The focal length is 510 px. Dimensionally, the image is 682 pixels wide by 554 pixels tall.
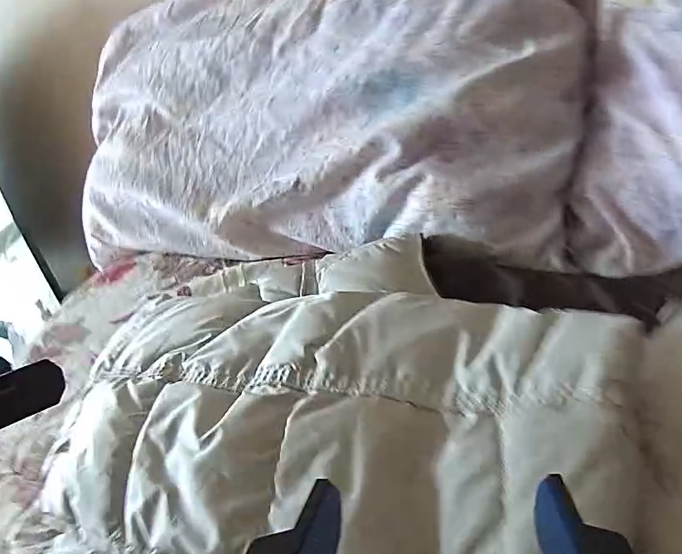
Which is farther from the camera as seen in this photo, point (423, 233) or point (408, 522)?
point (423, 233)

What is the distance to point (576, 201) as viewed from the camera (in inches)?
13.70

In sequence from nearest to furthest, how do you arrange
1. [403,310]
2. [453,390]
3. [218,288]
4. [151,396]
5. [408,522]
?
[408,522] → [453,390] → [403,310] → [151,396] → [218,288]

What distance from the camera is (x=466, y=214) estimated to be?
0.358 meters

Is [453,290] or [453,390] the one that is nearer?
[453,390]

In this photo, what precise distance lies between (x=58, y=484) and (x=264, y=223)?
29.2cm

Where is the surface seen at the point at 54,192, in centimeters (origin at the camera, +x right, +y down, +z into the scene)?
(-67.0, -21.8, 104.4)

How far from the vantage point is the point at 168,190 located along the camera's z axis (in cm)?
53.2

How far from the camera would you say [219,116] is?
1.672 feet

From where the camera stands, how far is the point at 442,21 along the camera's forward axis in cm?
34.7

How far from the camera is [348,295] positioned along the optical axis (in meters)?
0.267

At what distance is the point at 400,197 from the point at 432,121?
6.3cm

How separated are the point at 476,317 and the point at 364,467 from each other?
8.7 cm

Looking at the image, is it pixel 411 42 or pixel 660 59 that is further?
pixel 411 42

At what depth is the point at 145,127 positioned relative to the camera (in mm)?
571

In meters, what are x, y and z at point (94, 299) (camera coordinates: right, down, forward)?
(-0.305, 0.016, 0.575)

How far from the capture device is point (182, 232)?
1.765 feet

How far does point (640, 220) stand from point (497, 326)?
18.6 centimetres

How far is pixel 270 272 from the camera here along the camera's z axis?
412mm

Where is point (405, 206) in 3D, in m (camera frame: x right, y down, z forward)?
(0.048, -0.054, 0.387)

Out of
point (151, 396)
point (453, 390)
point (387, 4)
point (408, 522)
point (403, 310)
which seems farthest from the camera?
point (387, 4)

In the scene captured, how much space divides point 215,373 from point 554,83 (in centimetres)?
30.3

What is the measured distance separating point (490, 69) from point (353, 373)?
0.812 ft
